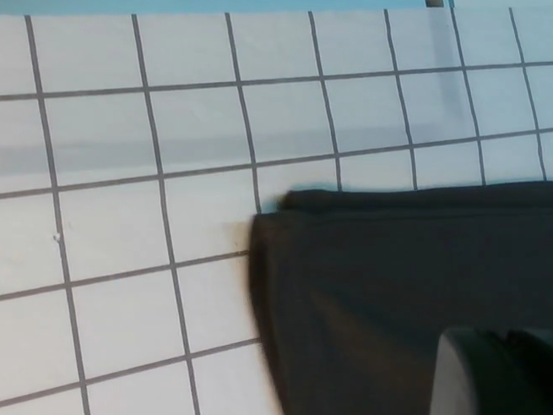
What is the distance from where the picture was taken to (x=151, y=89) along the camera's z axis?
1.062 feet

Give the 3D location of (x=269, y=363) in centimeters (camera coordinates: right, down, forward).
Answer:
(-0.3, 6.9, 33.8)

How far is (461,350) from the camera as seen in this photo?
0.359 feet

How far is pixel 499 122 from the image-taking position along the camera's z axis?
42.5 centimetres

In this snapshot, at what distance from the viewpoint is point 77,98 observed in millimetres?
307

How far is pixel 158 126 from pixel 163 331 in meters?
0.09

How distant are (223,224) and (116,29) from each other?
96mm

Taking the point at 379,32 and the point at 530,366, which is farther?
the point at 379,32

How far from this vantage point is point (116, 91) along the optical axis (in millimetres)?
315

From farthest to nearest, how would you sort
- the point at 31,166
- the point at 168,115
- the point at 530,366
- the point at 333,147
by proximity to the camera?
the point at 333,147
the point at 168,115
the point at 31,166
the point at 530,366

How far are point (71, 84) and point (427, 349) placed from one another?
0.21 metres

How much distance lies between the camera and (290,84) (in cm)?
36.0

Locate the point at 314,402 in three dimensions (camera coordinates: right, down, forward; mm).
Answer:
(16, 86, 342)

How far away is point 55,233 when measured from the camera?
0.974 ft

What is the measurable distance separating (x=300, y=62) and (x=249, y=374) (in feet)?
0.48

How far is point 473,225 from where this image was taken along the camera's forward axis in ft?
1.30

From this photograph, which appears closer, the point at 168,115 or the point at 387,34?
the point at 168,115

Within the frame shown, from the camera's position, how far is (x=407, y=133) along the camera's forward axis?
39.2cm

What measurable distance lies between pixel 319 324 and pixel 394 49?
14.7cm

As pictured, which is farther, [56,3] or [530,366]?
[56,3]

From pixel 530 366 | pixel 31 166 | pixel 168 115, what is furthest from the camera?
pixel 168 115

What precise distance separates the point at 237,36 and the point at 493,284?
0.18 meters

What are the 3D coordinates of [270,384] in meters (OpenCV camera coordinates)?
(-0.003, 0.078, 0.338)
